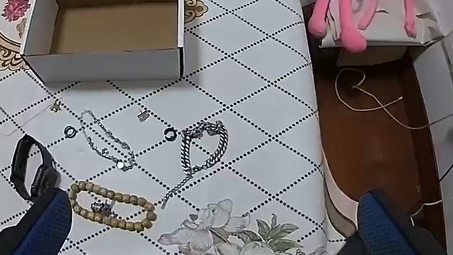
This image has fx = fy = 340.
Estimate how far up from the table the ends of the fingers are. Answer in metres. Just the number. 0.235
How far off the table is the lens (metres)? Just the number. 0.368
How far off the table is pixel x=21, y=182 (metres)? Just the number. 0.000
